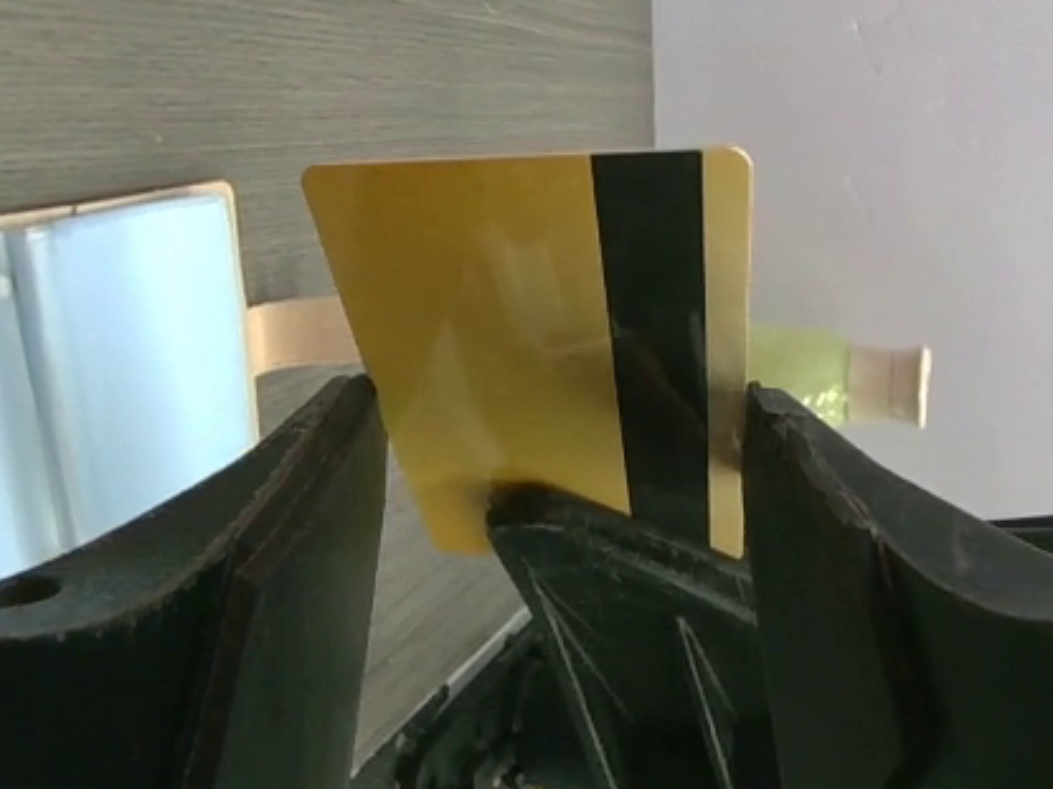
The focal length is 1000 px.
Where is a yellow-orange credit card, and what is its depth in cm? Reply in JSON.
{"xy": [546, 305], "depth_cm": 13.8}
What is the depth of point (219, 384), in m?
0.287
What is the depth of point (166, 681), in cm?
6.8
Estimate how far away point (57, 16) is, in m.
0.242
